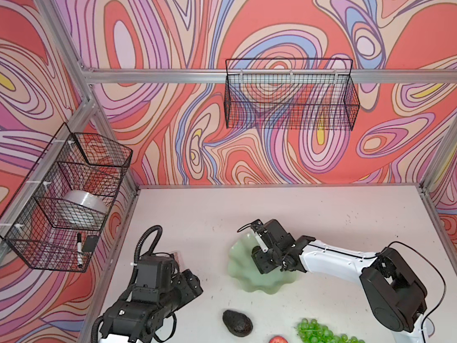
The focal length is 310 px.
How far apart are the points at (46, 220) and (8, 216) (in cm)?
9.1
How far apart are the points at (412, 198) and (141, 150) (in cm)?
106.1
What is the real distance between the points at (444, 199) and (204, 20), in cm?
102.8
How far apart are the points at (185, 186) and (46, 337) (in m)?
0.69
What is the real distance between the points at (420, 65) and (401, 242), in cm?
66.0
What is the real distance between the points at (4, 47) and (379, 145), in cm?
110.5
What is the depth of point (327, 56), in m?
0.91
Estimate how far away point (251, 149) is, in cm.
115.6
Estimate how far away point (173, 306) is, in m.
0.64
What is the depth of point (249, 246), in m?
1.00
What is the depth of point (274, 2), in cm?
80.8
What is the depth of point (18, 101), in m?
0.69
